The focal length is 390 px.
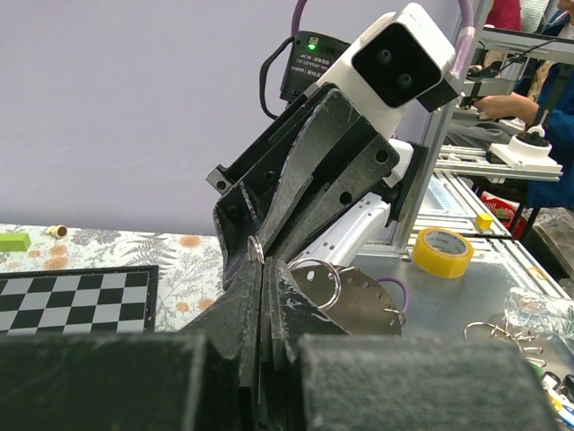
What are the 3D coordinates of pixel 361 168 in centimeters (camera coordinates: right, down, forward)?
(4.1, -2.6, 21.4)

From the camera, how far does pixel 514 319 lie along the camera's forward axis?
25.24 inches

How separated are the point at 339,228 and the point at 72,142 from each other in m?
0.512

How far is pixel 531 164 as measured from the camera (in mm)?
1205

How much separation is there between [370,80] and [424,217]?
758 mm

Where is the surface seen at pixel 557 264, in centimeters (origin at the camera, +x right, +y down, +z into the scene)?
(142.6, 25.9, 206.9)

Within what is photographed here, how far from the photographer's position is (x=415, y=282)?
725 millimetres

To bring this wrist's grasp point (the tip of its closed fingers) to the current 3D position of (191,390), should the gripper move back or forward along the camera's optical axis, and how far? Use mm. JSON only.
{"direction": "back", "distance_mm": 117}

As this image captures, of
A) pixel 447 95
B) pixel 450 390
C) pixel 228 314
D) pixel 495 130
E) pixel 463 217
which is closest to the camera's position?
pixel 450 390

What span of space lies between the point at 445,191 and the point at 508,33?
0.425 metres

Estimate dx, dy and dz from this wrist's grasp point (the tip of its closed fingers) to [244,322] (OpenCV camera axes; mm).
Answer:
(-1, 3, -66)

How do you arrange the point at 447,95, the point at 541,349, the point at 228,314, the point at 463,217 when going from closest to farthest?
the point at 228,314
the point at 447,95
the point at 541,349
the point at 463,217

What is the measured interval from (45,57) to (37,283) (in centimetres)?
36.4

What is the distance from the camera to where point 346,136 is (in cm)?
21.5

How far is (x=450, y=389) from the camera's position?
0.031 m

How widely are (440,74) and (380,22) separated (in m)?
0.045

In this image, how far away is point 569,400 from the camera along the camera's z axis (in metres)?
0.540

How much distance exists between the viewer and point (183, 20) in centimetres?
60.1

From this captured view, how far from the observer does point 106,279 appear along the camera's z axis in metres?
0.613

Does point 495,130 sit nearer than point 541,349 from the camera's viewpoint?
No

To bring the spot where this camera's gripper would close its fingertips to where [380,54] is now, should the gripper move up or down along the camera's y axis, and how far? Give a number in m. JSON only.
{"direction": "up", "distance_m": 0.111}

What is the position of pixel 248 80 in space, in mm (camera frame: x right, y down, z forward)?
(-66, -230, 656)

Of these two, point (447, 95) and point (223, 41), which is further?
point (223, 41)

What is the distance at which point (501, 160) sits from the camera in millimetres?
1247

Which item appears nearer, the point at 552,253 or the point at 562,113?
the point at 562,113

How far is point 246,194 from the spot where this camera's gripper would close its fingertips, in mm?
76

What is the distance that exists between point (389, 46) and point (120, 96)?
1.866ft
